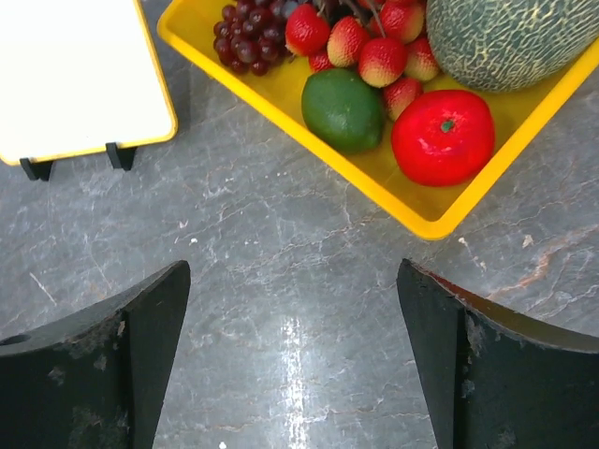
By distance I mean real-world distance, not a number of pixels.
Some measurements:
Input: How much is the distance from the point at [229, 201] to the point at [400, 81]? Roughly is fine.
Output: approx 203 mm
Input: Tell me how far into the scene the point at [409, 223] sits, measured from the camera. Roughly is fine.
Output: Its depth is about 263 mm.
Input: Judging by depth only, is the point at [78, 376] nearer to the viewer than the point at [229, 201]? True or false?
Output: True
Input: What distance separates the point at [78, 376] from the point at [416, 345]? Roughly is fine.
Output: It comes to 106 mm.
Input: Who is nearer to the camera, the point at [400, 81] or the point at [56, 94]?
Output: That would be the point at [400, 81].
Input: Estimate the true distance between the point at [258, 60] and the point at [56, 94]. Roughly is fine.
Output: I'd say 245 mm.
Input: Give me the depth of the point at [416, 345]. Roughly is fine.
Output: Close to 132 mm.
